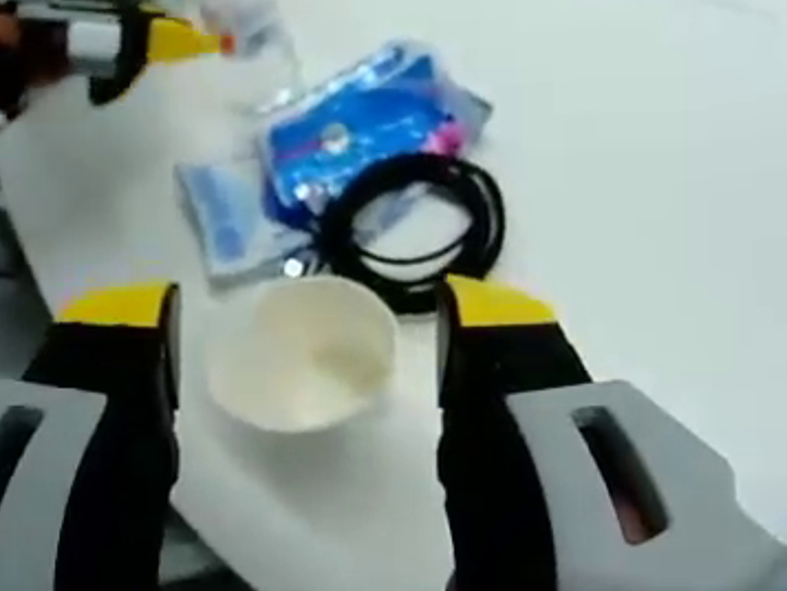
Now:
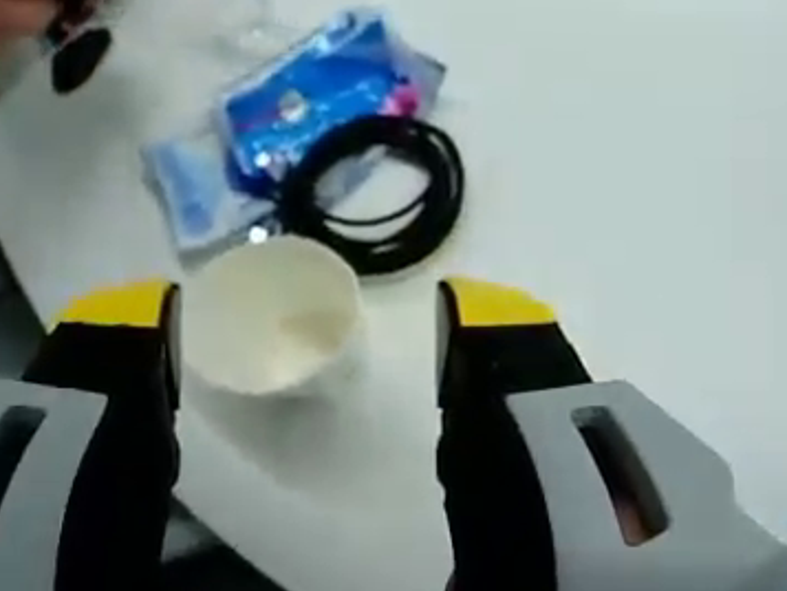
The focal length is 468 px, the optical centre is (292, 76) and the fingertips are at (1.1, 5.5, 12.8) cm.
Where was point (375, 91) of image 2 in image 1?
[419, 127]
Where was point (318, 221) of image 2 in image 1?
[355, 257]
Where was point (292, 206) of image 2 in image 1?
[329, 240]
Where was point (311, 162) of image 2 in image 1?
[352, 195]
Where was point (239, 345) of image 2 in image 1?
[265, 381]
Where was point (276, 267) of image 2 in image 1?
[308, 303]
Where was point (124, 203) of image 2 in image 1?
[155, 224]
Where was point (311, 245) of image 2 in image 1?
[347, 283]
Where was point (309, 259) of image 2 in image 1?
[343, 295]
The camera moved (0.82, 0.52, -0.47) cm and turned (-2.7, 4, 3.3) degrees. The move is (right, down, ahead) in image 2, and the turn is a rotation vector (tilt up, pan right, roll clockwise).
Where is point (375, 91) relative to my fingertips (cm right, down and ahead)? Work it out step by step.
Same point in image 1: (419, 127)
Lens distortion: too large to triangulate
Depth ~ 31.8 cm
Right of the camera = (x - centre x) * depth / focal length = (375 - 292) * 31.8 / 468 = 5.6 cm
Down from the camera = (y - centre y) * depth / focal length = (91 - 76) * 31.8 / 468 = 1.0 cm
Offset = (right, down, depth) - fingertips = (5.6, 1.0, 31.8) - (1.1, 5.5, 12.8) = (4.5, -4.5, 19.0) cm
Between the fingers? no
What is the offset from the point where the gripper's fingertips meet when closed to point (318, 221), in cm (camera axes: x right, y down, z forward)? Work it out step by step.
Same point in image 1: (355, 257)
Lens distortion: too large to triangulate
Depth ~ 25.6 cm
Right of the camera ~ 1.5 cm
Down from the camera ~ 8.3 cm
Offset = (right, down, depth) - fingertips = (1.5, 8.3, 25.6) - (1.1, 5.5, 12.8) = (0.4, 2.8, 12.8) cm
Between the fingers? no
